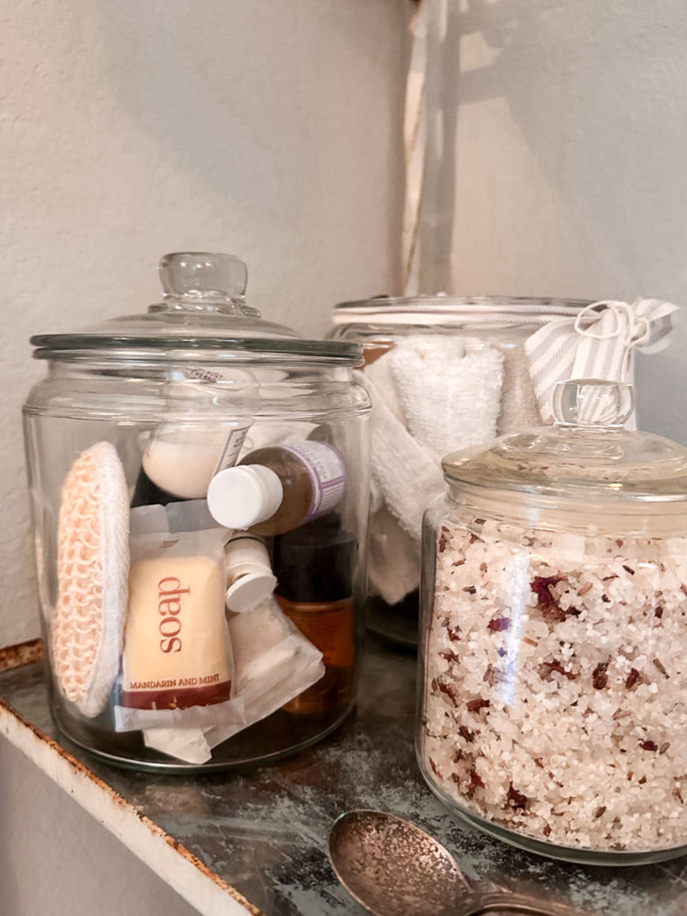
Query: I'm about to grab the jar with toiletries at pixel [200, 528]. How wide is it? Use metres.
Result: 0.158 metres
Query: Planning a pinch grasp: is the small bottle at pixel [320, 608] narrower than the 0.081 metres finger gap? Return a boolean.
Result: True
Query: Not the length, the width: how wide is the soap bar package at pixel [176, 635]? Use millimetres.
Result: 47 millimetres
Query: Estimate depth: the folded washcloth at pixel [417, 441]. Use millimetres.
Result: 570 millimetres
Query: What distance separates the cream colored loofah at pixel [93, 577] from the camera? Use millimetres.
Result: 455 millimetres
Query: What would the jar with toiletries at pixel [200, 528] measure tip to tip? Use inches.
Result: 9.8 inches
